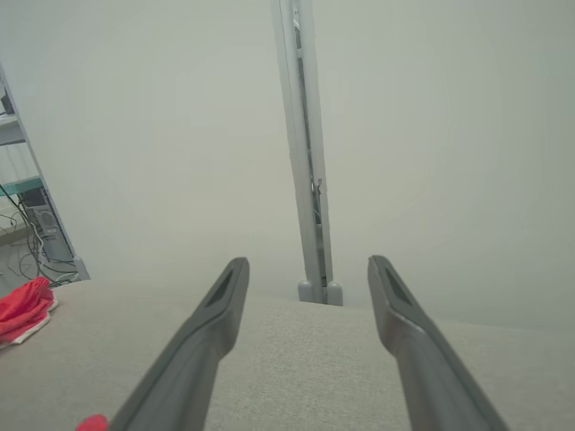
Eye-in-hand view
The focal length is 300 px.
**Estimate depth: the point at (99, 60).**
Around 78.6 centimeters

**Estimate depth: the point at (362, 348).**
Around 32.9 centimeters

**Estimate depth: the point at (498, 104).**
Around 46.8 centimeters

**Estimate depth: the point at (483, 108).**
Around 47.8 centimeters

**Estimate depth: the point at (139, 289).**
Around 56.0 centimeters

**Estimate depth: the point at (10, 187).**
Around 132.8 centimeters

